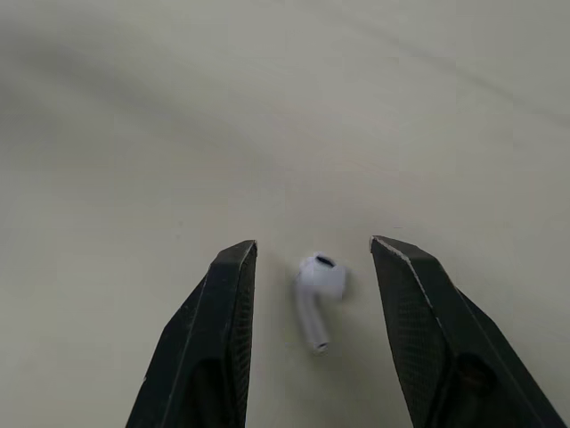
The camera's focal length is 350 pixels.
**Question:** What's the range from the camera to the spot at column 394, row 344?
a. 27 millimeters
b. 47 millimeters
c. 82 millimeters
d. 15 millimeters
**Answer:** c. 82 millimeters

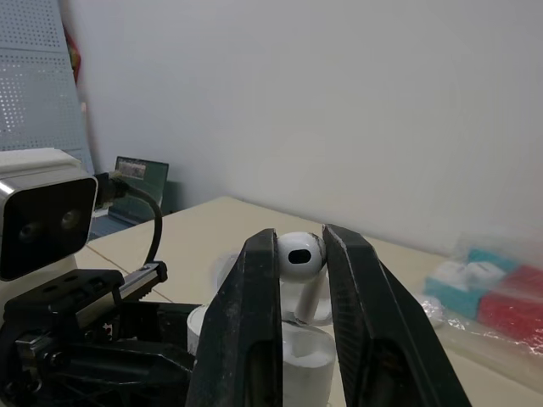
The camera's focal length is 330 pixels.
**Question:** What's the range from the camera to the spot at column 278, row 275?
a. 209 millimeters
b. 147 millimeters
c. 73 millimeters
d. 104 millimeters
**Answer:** c. 73 millimeters

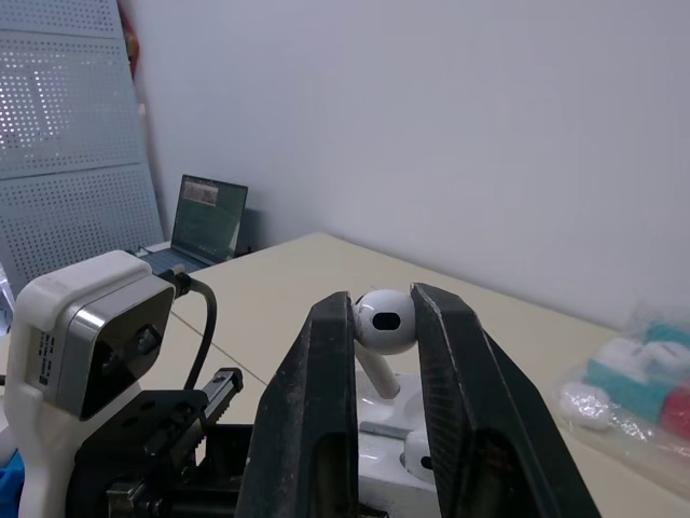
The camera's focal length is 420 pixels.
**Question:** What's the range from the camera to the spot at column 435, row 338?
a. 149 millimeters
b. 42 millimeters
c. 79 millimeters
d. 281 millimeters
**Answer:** c. 79 millimeters

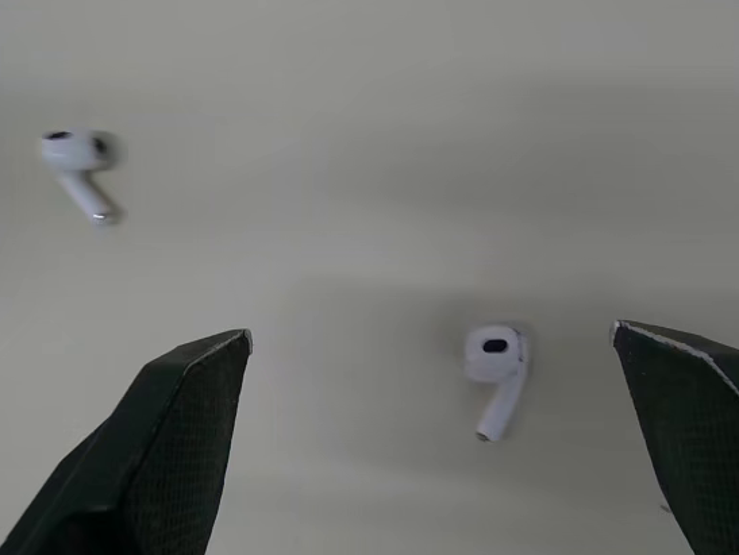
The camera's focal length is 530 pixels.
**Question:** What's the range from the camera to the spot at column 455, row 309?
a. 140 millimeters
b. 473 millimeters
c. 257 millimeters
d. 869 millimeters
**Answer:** a. 140 millimeters

